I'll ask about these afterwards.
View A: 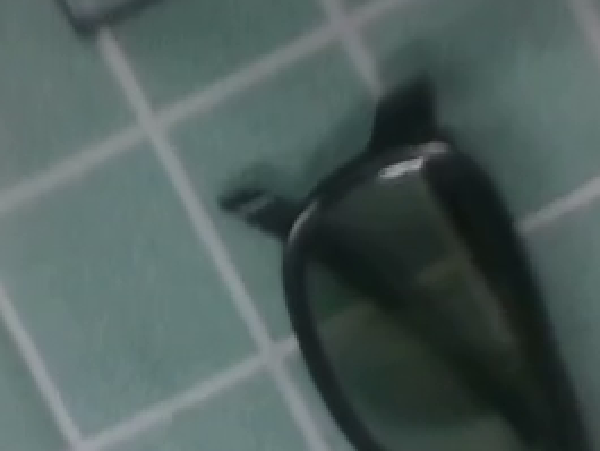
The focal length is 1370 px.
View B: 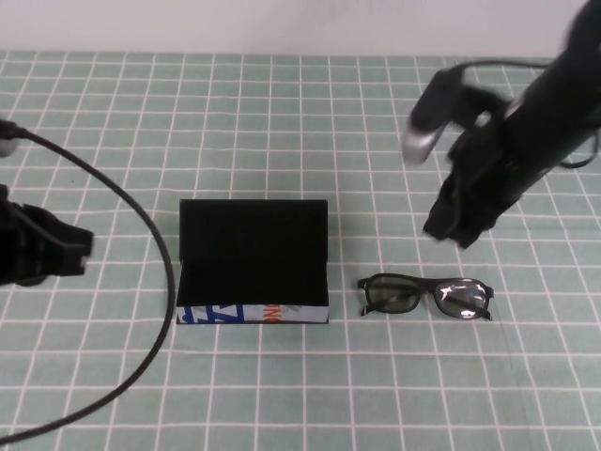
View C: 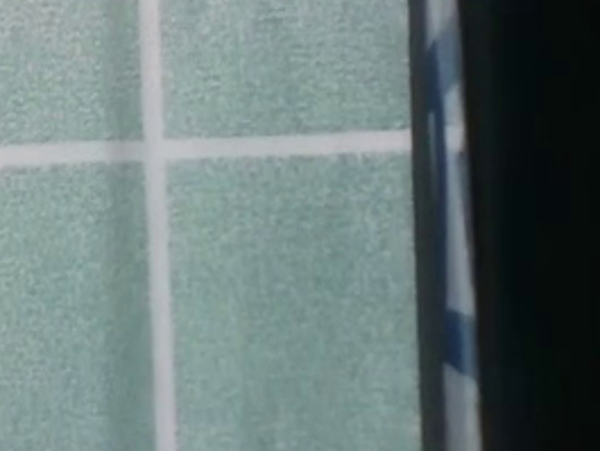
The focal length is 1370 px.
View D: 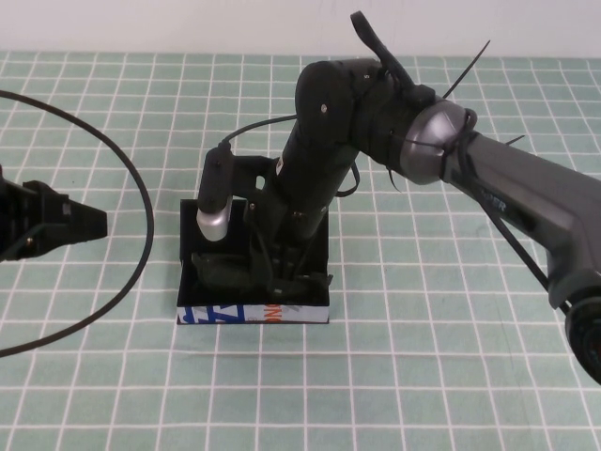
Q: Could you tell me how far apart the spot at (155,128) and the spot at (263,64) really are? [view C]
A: About 1.9 cm, straight-line.
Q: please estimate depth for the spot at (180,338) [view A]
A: I'd say 27.5 cm.
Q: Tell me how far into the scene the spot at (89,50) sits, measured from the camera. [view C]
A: Looks like 21.6 cm.
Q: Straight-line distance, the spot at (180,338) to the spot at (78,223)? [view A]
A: Roughly 3.1 cm.
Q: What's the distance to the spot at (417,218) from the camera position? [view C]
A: Looks like 21.1 cm.
